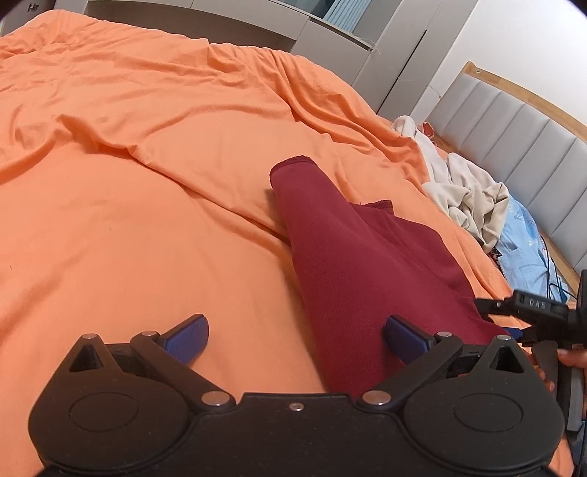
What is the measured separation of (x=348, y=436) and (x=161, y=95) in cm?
55.7

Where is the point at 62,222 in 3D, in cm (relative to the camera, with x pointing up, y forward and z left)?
(2.5, 16.4, 19.3)

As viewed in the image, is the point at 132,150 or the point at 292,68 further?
the point at 292,68

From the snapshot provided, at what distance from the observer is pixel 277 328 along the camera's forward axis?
188 mm

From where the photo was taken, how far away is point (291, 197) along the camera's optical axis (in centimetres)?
25.2

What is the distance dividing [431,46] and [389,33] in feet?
1.222

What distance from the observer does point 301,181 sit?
0.874ft

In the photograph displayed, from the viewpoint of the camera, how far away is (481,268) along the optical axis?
0.429m

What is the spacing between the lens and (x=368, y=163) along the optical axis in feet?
1.792

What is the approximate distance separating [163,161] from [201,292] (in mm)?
176

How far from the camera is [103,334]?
0.121m

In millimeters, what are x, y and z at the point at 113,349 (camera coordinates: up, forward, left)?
(-37, 82, 69)

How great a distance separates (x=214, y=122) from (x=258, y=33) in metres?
1.380

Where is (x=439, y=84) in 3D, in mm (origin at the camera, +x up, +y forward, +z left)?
(1241, 1541, -1049)

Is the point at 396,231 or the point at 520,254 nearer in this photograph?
the point at 396,231

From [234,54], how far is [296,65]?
7.32 inches

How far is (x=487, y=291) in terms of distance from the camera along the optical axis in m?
0.414

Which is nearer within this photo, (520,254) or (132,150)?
(132,150)

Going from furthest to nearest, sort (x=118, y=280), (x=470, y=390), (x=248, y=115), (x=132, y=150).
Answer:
(x=248, y=115), (x=132, y=150), (x=118, y=280), (x=470, y=390)

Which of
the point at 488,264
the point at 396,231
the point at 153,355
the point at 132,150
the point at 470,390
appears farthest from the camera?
the point at 488,264

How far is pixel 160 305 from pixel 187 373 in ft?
0.347

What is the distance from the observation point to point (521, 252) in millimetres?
504

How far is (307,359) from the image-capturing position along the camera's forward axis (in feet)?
0.584
